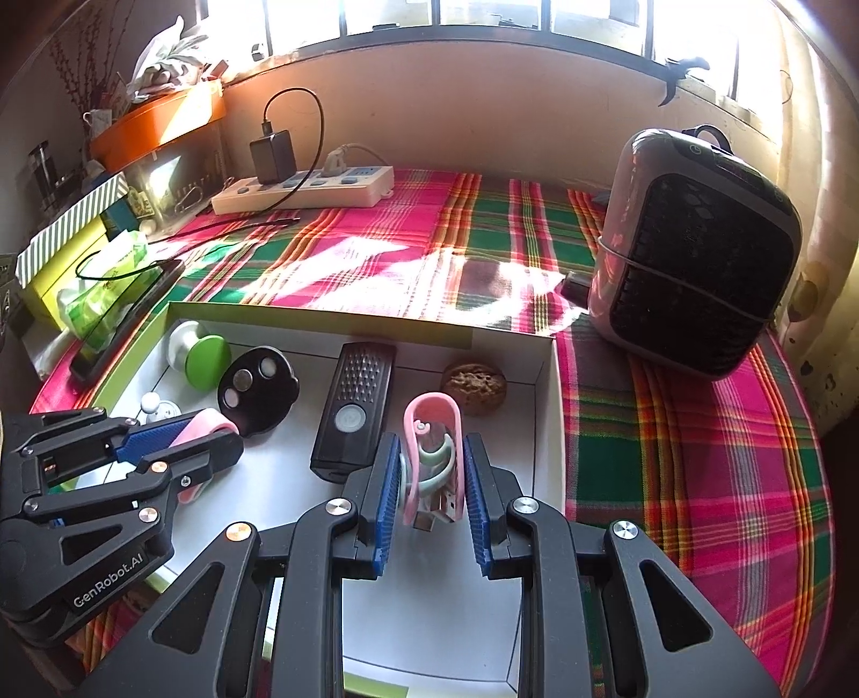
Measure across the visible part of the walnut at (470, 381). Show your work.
Actual size ≈ 2.8 cm
Edges: (453, 363), (497, 408)
Size in the image = √((497 - 453)² + (408 - 363)²) = 63 px
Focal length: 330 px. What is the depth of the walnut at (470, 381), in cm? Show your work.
Depth = focal length × actual size / size in the image = 330 × 2.8 / 63 = 14.7 cm
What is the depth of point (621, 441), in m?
0.143
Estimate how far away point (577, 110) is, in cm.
29.5
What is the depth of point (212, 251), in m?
0.289
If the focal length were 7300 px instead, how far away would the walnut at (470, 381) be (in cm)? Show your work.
Depth = focal length × actual size / size in the image = 7300 × 2.8 / 63 = 324.4 cm
